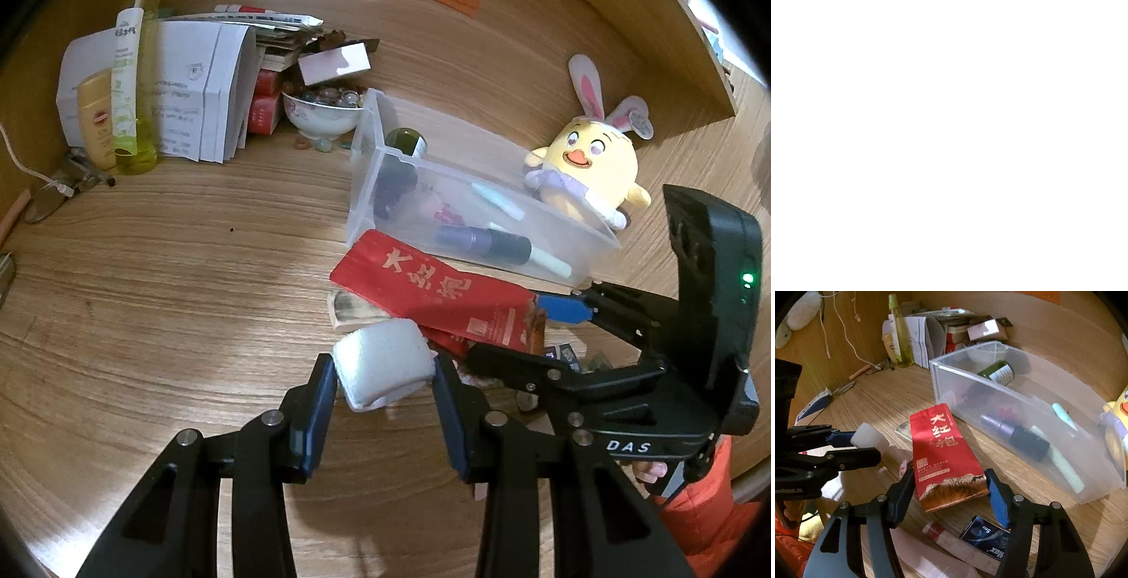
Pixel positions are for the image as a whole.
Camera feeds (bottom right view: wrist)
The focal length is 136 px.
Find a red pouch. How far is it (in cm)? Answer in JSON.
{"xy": [945, 454], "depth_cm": 12.0}
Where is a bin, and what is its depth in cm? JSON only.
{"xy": [1028, 415], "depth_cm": 9.9}
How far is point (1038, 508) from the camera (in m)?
0.063
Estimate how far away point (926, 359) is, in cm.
27.0
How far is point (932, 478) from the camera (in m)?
0.102
